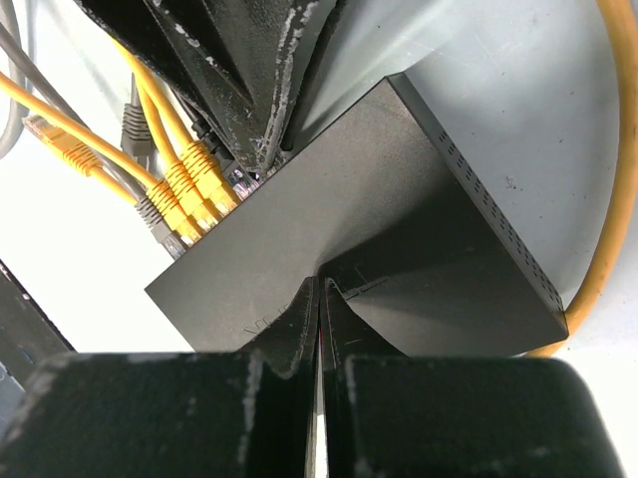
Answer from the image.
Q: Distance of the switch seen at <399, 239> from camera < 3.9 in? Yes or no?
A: No.
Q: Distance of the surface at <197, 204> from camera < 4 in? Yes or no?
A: No.
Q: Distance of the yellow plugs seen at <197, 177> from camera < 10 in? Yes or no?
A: Yes.
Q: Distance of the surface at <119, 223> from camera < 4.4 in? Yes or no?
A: No.
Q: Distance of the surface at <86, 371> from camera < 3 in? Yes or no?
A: Yes.
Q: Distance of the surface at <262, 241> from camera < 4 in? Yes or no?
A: No.
